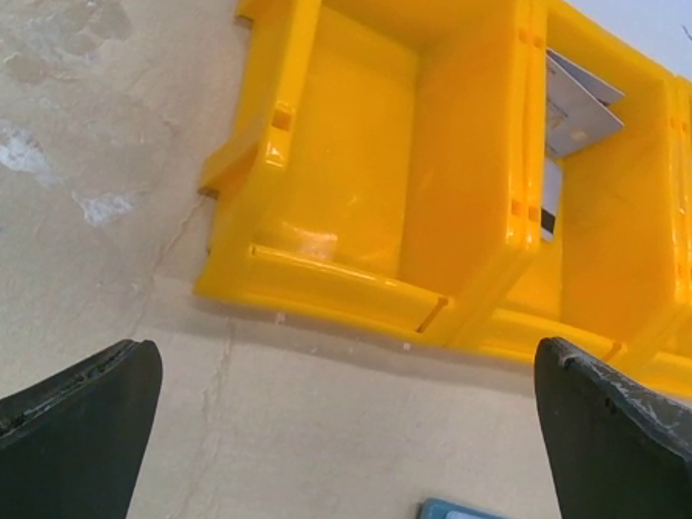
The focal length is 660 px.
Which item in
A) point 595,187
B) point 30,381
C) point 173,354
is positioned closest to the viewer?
point 30,381

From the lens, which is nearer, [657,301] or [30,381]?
[30,381]

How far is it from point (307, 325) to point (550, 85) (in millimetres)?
197

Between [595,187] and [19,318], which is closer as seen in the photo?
[19,318]

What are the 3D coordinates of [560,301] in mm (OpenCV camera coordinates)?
(130, 25, 397)

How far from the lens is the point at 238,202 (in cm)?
23.4

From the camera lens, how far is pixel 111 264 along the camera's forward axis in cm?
26.8

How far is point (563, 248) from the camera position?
406 mm

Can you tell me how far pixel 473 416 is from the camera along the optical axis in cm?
34.9

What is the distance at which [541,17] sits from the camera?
1.036 feet

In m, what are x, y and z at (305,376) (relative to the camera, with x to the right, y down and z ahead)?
(-0.018, 0.053, 0.303)

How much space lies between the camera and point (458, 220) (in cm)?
30.7

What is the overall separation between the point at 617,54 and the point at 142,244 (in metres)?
0.265

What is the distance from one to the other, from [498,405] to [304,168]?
6.53 inches

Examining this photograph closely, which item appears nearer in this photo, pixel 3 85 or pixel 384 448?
pixel 3 85

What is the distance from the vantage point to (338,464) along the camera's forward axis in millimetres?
303

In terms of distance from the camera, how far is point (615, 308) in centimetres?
36.3

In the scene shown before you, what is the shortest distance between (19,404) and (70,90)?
203 millimetres

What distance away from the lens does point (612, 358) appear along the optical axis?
0.351 metres

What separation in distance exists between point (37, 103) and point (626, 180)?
0.307 metres

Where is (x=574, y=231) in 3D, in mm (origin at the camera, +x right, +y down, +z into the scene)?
(142, -17, 403)

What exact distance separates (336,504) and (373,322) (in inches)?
3.32

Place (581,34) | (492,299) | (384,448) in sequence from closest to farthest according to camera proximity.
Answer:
1. (492,299)
2. (384,448)
3. (581,34)
